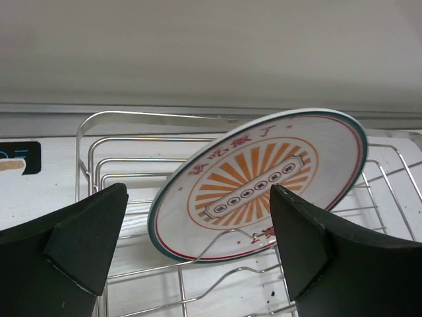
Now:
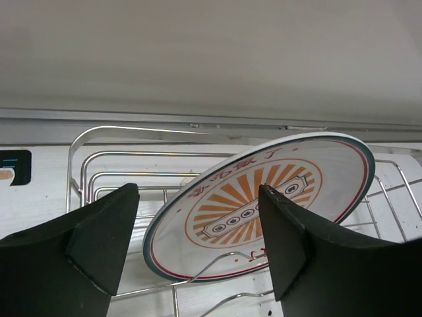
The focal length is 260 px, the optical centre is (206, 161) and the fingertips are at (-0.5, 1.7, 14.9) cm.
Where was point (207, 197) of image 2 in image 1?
[207, 176]
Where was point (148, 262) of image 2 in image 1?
[154, 241]
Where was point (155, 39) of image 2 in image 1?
[153, 32]
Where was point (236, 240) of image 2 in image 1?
[237, 222]
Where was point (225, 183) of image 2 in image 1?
[224, 162]
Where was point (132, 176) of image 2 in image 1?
[135, 161]
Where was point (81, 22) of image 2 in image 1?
[82, 18]
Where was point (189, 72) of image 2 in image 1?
[187, 63]
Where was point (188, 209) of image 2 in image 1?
[189, 187]
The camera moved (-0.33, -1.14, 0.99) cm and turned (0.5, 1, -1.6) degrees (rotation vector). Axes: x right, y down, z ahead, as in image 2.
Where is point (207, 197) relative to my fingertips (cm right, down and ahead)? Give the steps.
In image 1: (207, 176)
Lens distortion: small
Without the rotation = (207, 176) rotated by (-0.5, -1, 1.6) degrees = (202, 178)
Parallax in y = 178 − 197 = -19 px
Pixels from centre = 178 − 161 = 17 px
Depth = (focal length × move down − pixels from centre × move ahead) / parallax = (260 × (-1.14) − 17 × 0.99) / (-19) = (-296.4 − 16.83) / (-19) = -313.23 / (-19) = 16.5 cm
Right of the camera = (x − centre x) × depth / focal length = (207 − 206) × 16.5 / 260 = 0.1 cm
Down from the camera = (y − centre y) × depth / focal length = (197 − 161) × 16.5 / 260 = 2.3 cm
Offset = (right, down, depth) − fingertips = (0.1, 2.3, 16.5) − (-0.5, 1.7, 14.9) = (0.6, 0.6, 1.6) cm
Would closing now pinch that exact spot? maybe
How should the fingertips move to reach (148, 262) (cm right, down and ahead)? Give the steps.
In image 1: (154, 241)
Lens distortion: small
Without the rotation = (154, 241) rotated by (-0.5, -1, 1.6) degrees = (147, 242)
Parallax in y = 242 − 262 = -20 px
Pixels from centre = 242 − 161 = 81 px
Depth = (focal length × move down − pixels from centre × move ahead) / parallax = (260 × (-1.14) − 81 × 0.99) / (-20) = (-296.4 − 80.19) / (-20) = -376.59 / (-20) = 18.8 cm
Right of the camera = (x − centre x) × depth / focal length = (148 − 206) × 18.8 / 260 = -4.2 cm
Down from the camera = (y − centre y) × depth / focal length = (262 − 161) × 18.8 / 260 = 7.3 cm
Offset = (right, down, depth) − fingertips = (-4.2, 7.3, 18.8) − (-0.5, 1.7, 14.9) = (-3.7, 5.6, 3.9) cm
Would closing now pinch that exact spot? no
